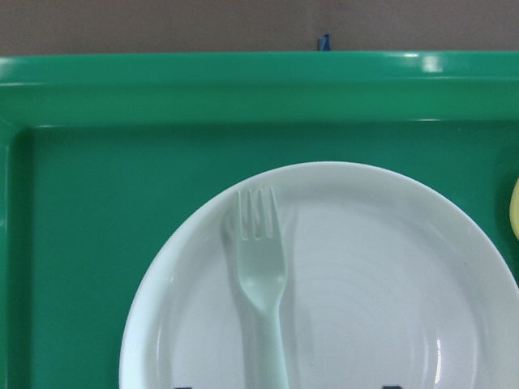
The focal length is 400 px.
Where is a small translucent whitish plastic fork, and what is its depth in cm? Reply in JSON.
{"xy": [262, 267], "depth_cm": 17.2}
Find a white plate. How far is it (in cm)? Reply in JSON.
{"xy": [402, 295], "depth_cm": 18.0}
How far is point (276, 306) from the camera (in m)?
0.172
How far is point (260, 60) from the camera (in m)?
0.156
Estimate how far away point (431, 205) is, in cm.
17.6
